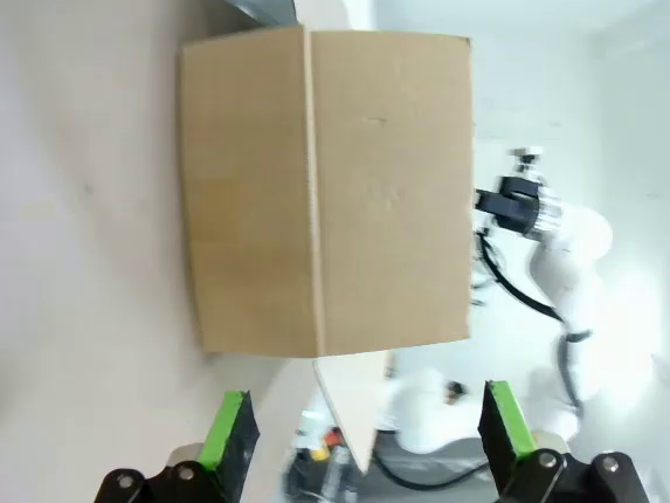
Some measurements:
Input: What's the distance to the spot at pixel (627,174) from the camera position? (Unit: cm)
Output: The camera is 252.0 centimeters from the spot at pixel (627,174).
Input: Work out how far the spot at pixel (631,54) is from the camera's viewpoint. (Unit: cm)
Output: 225.4 centimeters or so.
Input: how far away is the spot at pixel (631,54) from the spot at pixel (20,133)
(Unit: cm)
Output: 336.2 centimeters or so.
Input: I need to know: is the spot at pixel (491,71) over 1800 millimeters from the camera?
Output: Yes.
